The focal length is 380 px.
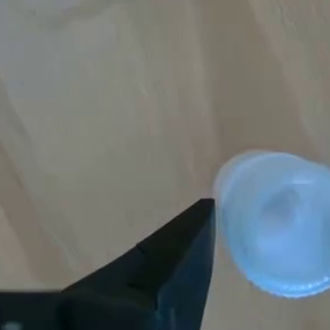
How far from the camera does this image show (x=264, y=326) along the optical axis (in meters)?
0.139

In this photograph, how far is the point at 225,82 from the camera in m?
0.135

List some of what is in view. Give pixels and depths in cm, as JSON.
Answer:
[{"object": "shelf board", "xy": [51, 123], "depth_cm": 14.4}, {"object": "white bottle", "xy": [286, 222], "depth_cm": 8.7}]

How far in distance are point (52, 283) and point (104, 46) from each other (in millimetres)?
117

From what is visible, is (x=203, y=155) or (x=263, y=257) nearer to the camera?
(x=263, y=257)

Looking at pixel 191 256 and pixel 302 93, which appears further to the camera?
pixel 302 93

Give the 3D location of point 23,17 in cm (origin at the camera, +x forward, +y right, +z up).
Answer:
(14.3, -4.9, 5.2)

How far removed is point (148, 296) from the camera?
59 mm

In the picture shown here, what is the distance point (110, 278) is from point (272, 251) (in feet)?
0.130

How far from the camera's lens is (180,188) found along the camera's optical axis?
0.459 feet

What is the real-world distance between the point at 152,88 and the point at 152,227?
0.051 meters

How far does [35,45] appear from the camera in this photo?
0.470ft

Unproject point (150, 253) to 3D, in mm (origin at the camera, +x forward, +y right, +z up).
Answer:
(74, -2, -17)

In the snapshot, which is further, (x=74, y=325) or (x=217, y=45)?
(x=217, y=45)

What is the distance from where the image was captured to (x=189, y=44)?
13.6 centimetres

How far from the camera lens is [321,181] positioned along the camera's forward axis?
8.9 cm

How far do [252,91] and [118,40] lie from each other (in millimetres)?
52

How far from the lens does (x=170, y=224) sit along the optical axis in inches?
3.50
